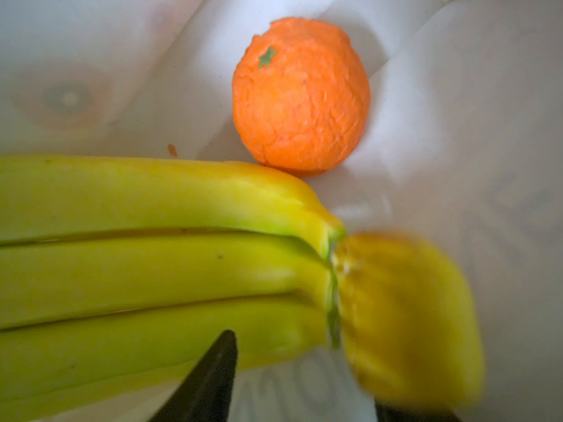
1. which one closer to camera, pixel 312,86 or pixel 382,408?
Of pixel 382,408 and pixel 312,86, the one nearer the lens is pixel 382,408.
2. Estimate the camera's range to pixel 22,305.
From where the picture was taken, pixel 22,305 is about 0.102 m away.
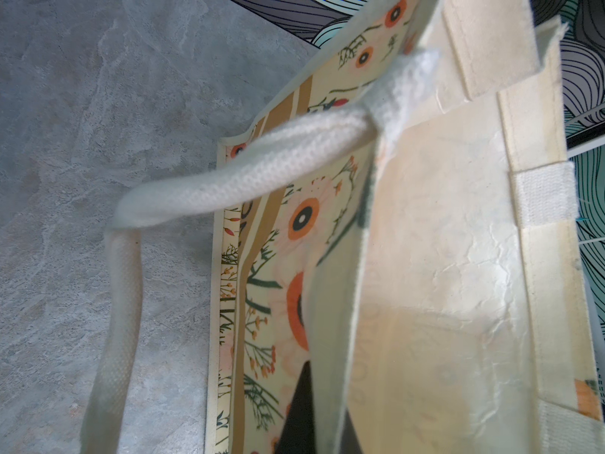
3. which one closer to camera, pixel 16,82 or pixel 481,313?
Of pixel 481,313 and pixel 16,82, the one nearer the lens is pixel 481,313.
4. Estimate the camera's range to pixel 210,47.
From where the picture was taken, pixel 210,47 is about 0.408 m away.
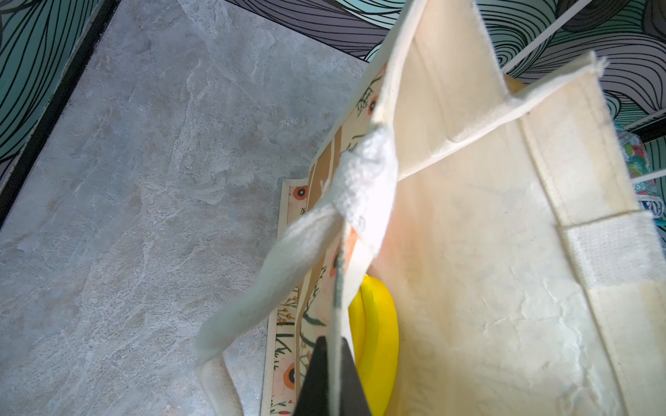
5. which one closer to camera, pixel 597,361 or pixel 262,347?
Of pixel 262,347 and pixel 597,361, the one nearer the lens is pixel 597,361.
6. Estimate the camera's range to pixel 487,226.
From where the picture was taken, pixel 487,226 is about 0.198 m away.
